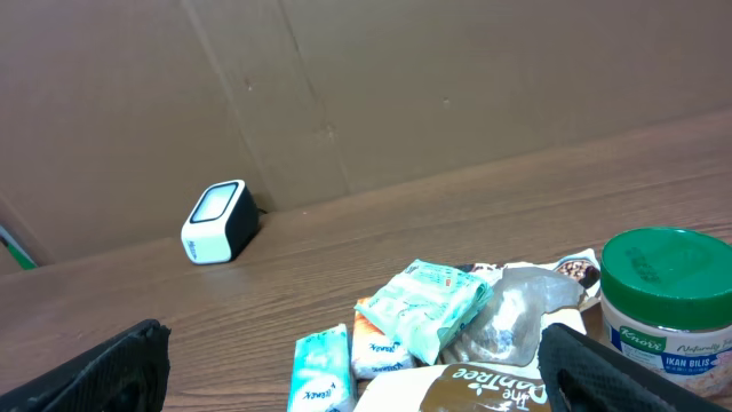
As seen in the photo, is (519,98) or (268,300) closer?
(268,300)

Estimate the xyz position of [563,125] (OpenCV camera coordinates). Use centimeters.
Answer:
(30.3, -11.9, 55.8)

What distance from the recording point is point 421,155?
2.008 feet

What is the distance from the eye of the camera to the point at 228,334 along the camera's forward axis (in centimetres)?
41.5

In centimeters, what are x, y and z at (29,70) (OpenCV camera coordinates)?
(-58.3, -23.4, 64.4)

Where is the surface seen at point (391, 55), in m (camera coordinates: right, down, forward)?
(0.043, -0.219, 0.545)

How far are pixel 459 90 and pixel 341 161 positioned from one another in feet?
0.727

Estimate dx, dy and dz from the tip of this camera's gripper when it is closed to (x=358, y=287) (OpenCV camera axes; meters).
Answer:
(-0.004, 0.059, 0.324)

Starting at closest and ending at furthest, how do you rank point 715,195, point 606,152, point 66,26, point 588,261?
point 588,261 < point 715,195 < point 606,152 < point 66,26

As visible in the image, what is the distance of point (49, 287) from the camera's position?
71.6cm

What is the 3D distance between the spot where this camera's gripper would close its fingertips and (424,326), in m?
0.175

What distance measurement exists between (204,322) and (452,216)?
33.8 cm

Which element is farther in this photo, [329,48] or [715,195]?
[329,48]

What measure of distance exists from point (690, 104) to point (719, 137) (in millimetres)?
89

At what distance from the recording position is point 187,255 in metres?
0.647

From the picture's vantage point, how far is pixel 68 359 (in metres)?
0.470

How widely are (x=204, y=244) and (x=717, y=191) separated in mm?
642

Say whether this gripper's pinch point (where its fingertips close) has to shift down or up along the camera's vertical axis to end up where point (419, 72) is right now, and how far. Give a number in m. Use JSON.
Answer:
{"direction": "up", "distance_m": 0.230}

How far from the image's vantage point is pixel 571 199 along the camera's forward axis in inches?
17.31

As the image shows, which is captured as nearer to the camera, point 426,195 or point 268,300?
point 268,300

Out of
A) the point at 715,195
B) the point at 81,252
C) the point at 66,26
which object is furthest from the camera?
the point at 81,252

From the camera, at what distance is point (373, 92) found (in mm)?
574

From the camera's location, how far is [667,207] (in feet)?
1.230

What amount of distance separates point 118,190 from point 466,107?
0.686 meters

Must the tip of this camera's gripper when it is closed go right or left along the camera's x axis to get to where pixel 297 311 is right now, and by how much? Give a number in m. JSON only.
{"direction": "left", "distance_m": 0.072}

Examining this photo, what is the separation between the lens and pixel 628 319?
216mm

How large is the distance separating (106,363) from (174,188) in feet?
2.367
